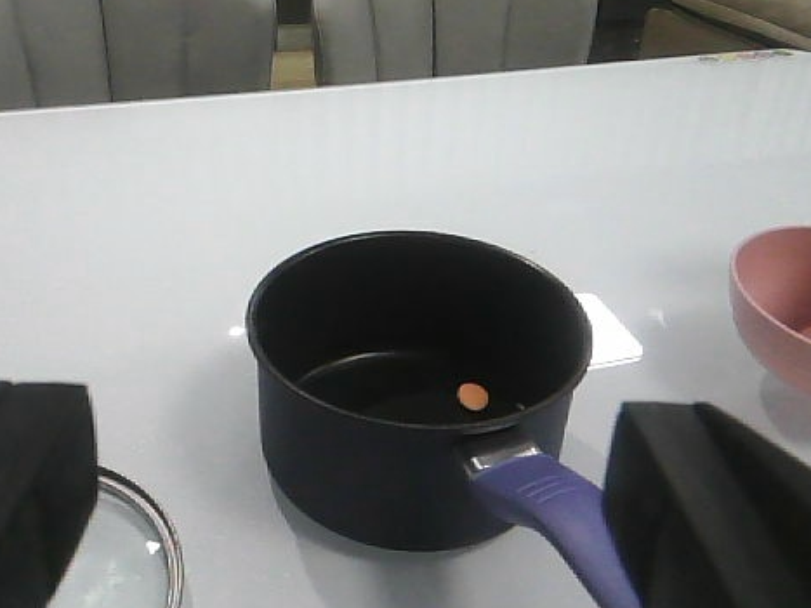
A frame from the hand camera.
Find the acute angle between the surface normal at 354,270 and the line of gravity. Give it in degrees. 88
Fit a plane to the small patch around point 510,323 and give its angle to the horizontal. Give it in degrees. 85
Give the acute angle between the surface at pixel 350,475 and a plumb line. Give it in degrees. 5
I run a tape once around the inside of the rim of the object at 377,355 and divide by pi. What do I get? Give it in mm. 159
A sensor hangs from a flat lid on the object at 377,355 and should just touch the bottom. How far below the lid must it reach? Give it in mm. 86
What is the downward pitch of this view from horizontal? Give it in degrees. 34
